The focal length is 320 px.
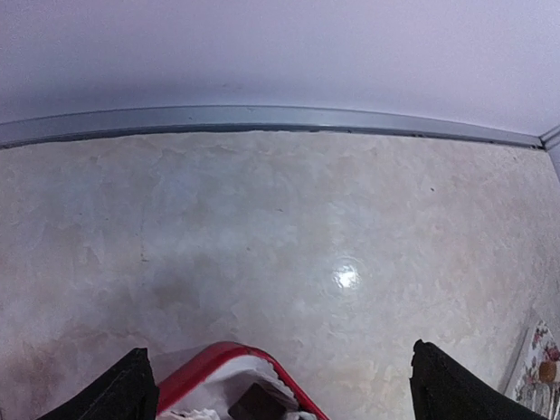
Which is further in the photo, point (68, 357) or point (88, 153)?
point (88, 153)

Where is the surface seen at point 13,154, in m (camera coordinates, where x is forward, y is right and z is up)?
(0.181, -0.203, 0.042)

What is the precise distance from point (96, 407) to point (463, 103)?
44.3 centimetres

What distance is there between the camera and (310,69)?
25.4cm

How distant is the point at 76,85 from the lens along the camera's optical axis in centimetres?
20.1

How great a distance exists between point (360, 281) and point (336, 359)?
0.064 meters

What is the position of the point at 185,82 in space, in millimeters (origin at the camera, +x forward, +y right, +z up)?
(236, -76, 102)

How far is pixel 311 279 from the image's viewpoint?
230 mm

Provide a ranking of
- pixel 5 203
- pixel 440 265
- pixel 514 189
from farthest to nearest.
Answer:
pixel 514 189 → pixel 440 265 → pixel 5 203

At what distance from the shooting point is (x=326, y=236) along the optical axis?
0.808ft

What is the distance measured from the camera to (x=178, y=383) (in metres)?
0.133

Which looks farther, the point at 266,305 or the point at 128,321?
the point at 266,305

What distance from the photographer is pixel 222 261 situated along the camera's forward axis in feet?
0.698

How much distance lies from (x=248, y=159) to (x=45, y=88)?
0.580 ft

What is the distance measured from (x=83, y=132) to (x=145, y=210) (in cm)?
8.6

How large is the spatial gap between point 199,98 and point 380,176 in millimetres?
178

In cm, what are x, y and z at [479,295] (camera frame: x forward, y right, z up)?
(28.5, 21.2, -9.1)

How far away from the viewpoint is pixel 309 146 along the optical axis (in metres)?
0.271

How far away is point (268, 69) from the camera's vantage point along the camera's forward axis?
0.800ft

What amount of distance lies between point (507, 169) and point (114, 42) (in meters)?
0.499

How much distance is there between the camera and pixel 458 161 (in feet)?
1.127

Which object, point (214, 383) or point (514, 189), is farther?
point (514, 189)

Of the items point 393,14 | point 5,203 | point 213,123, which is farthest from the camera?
point 213,123
